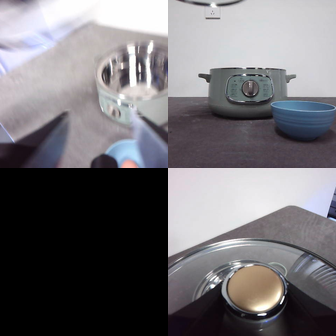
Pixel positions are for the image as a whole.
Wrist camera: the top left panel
Tell me how to nudge the arm so it's aiming right at the plate at pixel [118, 151]. Use cm. Tell me briefly.
Answer: Move the gripper 3.9 centimeters to the right and 21.1 centimeters down.
how far ahead of the gripper tips is the plate at pixel [118, 151] along its axis
Use cm. Tell me briefly.
Answer: Around 17.3 centimeters forward.
